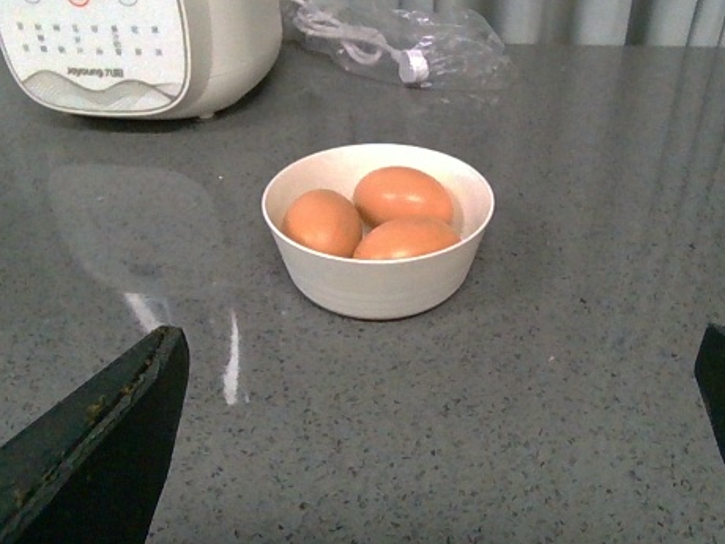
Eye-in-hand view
fingertip plane to the white bowl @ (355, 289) (m): 0.156
lateral gap from the fingertips to the white bowl (m; positive means right): -0.020
